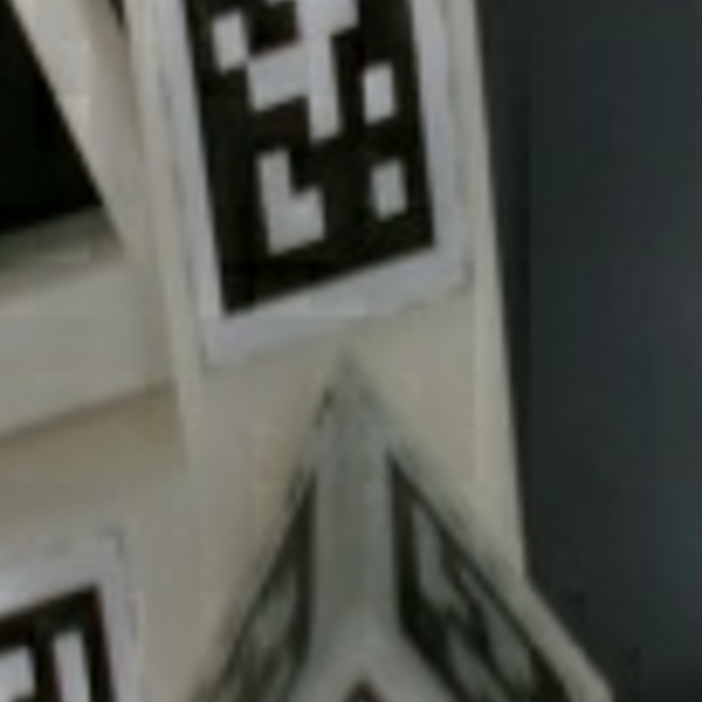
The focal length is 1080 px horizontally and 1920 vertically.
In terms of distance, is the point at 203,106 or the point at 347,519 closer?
the point at 347,519

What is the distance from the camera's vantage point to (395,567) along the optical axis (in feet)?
0.25

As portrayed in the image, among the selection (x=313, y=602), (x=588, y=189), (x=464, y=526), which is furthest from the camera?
(x=588, y=189)

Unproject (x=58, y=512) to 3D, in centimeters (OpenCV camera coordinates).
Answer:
(-2.8, 0.9, 10.6)

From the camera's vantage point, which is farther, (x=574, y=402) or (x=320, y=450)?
(x=574, y=402)

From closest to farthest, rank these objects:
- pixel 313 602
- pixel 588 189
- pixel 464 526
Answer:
1. pixel 313 602
2. pixel 464 526
3. pixel 588 189

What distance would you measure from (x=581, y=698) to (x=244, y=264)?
0.04 m

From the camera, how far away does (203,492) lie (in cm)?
10.5

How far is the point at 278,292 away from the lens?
102mm

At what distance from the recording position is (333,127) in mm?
100

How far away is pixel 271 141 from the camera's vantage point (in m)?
0.10

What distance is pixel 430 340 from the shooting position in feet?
0.34

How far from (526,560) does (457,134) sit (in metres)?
0.12

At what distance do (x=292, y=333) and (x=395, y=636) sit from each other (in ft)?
0.12

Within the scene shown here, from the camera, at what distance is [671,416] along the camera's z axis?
20.3 centimetres

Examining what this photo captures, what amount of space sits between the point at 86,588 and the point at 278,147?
0.101 ft

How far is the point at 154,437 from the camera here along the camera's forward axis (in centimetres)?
10.8

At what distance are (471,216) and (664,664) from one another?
127 mm

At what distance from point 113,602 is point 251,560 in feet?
0.05

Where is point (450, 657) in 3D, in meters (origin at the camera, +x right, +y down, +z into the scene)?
(0.007, 0.012, 0.076)

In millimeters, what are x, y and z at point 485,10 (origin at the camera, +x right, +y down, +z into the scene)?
(24, -34, 192)

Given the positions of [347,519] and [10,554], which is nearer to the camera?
[347,519]

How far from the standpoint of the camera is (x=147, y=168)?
0.360 ft
